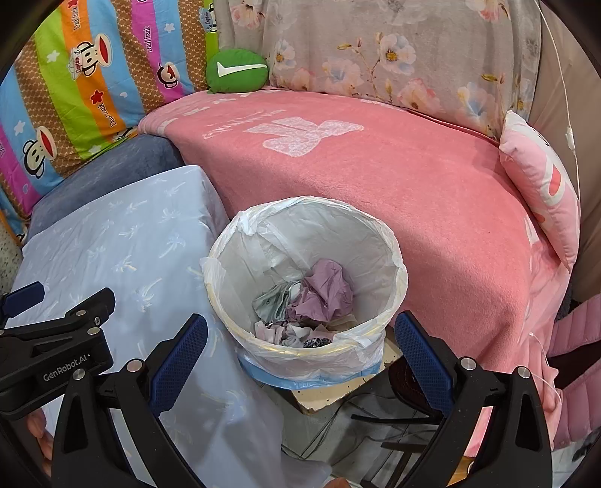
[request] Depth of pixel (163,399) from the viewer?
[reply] Depth: 6.0 cm.
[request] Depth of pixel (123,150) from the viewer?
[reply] Depth: 71.7 cm.
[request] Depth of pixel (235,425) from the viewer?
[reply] Depth: 16.5 cm.
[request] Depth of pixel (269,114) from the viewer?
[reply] Depth: 62.8 cm.
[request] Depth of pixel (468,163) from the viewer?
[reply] Depth: 42.9 cm.
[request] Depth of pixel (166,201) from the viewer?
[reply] Depth: 39.8 cm.
